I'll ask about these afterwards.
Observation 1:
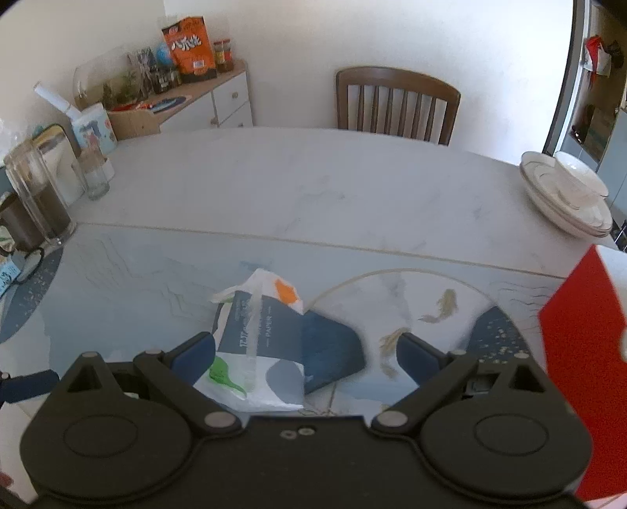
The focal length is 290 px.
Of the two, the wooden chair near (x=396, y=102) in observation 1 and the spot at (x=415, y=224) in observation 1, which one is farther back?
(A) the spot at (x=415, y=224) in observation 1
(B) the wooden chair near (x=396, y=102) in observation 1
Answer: B
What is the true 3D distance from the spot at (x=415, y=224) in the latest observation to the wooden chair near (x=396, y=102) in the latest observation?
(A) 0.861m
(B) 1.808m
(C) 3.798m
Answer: A
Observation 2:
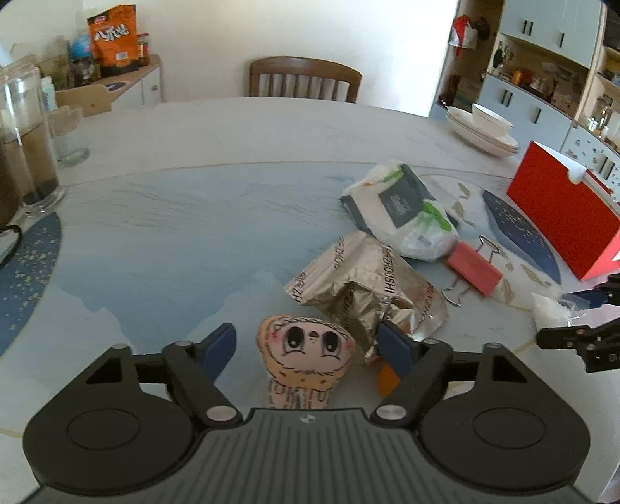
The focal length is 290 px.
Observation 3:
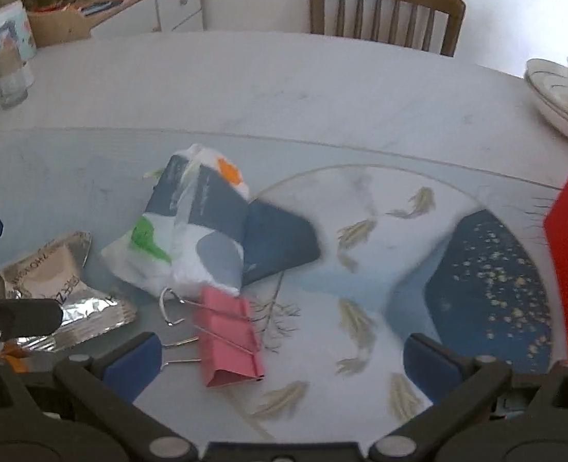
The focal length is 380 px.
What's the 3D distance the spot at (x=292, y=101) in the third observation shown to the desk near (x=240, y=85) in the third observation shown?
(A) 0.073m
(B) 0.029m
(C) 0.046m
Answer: A
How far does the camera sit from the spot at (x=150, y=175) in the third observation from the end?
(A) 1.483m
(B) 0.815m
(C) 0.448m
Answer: C
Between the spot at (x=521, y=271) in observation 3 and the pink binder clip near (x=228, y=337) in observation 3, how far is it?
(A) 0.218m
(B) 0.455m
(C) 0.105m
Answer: A
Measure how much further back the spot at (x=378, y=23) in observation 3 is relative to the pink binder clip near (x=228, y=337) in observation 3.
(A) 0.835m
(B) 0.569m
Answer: A
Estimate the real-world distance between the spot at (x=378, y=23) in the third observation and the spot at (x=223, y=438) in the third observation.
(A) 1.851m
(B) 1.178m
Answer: B
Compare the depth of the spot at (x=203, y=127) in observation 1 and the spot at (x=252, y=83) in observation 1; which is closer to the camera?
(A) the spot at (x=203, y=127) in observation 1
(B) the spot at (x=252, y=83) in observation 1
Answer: A
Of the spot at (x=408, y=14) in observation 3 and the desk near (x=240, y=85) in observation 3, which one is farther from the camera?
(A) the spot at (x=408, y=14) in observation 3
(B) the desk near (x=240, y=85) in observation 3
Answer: A
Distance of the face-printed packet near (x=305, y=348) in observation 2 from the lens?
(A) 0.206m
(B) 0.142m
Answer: B
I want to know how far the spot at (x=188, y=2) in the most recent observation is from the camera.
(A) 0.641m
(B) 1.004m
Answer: B
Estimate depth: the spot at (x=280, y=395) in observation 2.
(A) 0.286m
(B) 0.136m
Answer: B
